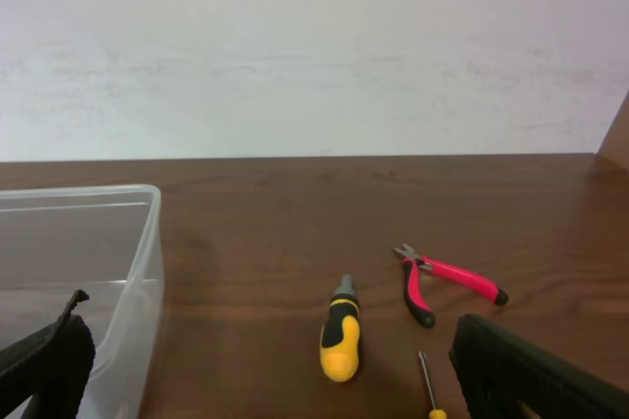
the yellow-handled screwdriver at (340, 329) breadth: 27 mm
